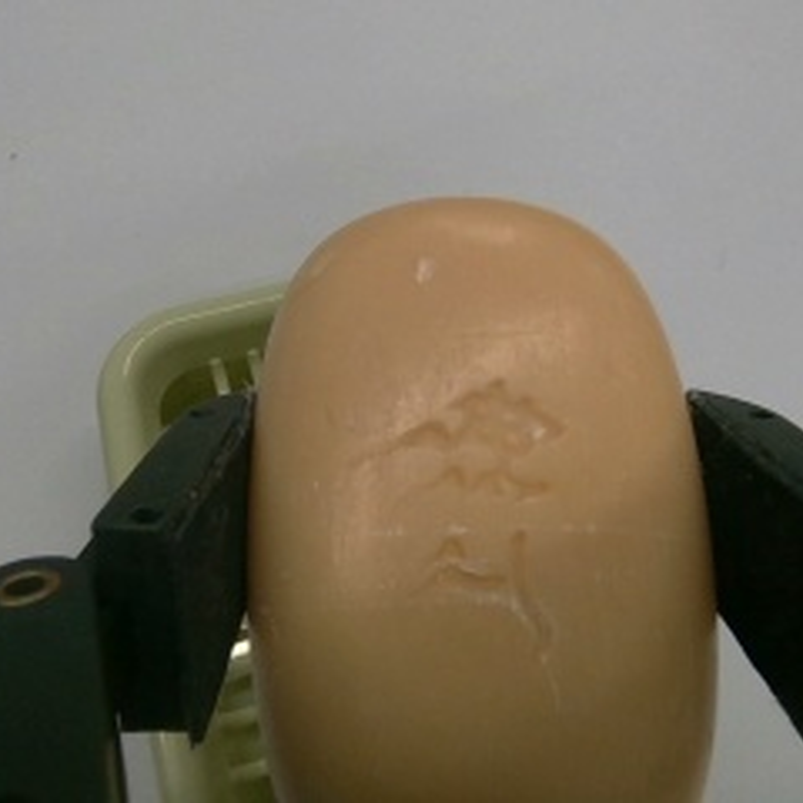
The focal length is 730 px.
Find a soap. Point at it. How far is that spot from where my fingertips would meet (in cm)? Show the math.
Where the fingertips would meet: at (457, 450), depth ≈ 11.4 cm
Soap: at (480, 583), depth ≈ 7.3 cm
Forward = object depth - fingertip depth = 7.3 - 11.4 = -4.1 cm
Right of the fingertips ≈ -0.1 cm
Down from the fingertips ≈ 1.1 cm
Straight-line distance = √(forward² + right² + down²) = √((-4.1)² + (-0.1)² + 1.1²) = 4.2 cm
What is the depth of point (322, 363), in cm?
8.3
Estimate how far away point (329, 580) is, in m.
0.075
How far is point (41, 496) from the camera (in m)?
0.176
